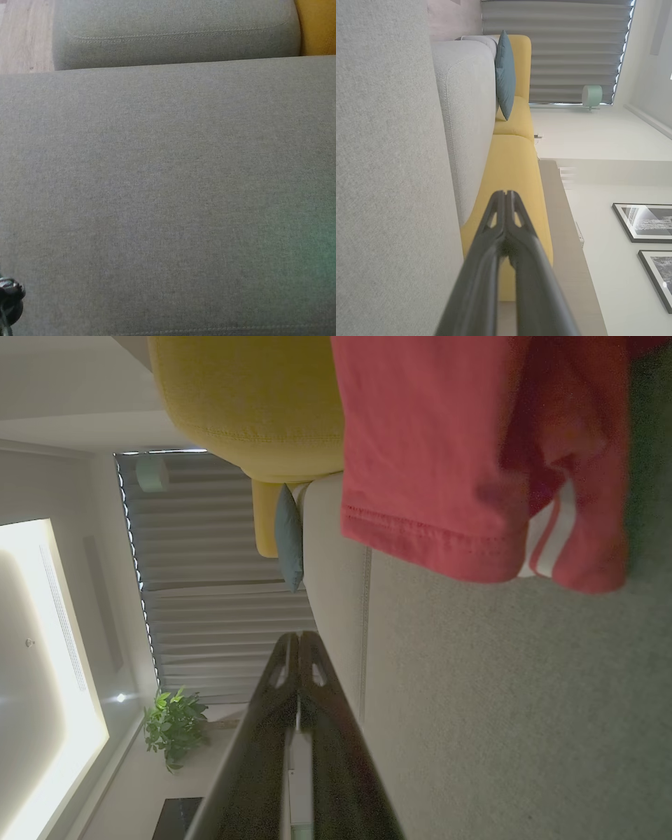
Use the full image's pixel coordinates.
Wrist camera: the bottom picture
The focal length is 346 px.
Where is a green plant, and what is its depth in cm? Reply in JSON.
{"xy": [174, 728], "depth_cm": 358.8}
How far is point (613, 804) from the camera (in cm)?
12.3
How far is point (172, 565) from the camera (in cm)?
388.6
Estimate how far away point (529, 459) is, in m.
0.097
